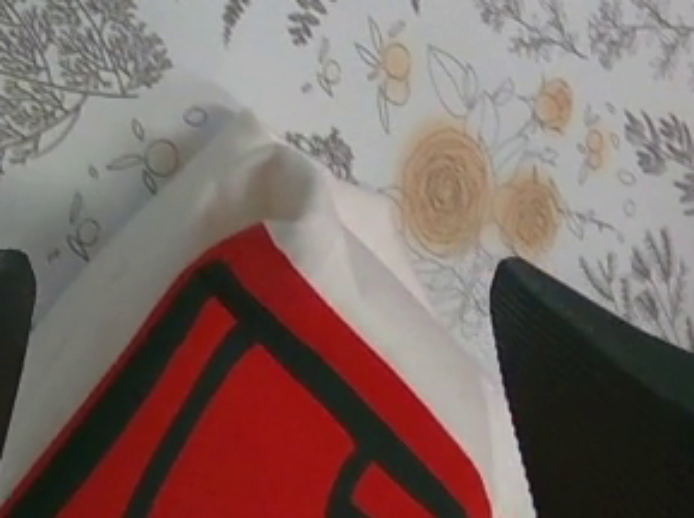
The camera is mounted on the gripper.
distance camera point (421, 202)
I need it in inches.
Approx. 11.1 inches
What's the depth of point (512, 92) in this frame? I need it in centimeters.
Approx. 30.3 centimeters
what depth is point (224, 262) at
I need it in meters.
Approx. 0.189 meters
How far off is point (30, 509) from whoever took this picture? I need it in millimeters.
Approx. 172 millimeters
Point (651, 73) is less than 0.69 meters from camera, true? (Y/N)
Y
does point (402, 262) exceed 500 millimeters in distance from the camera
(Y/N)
N
